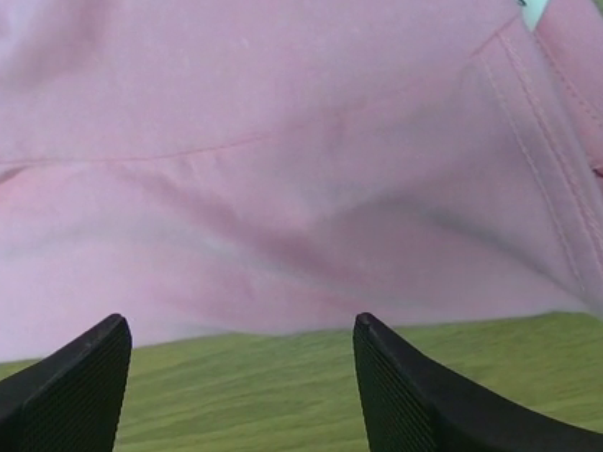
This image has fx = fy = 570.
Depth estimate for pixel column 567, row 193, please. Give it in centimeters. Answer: Roughly 16.8 centimeters from the viewpoint.
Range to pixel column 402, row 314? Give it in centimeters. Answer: Estimated at 19.8 centimeters.
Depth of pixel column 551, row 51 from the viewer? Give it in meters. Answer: Roughly 0.158 meters.
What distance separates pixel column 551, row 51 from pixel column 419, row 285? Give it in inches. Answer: Close to 3.2 inches.
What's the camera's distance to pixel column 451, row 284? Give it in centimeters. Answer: Depth: 18.8 centimeters.
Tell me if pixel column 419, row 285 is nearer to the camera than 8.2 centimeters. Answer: nope
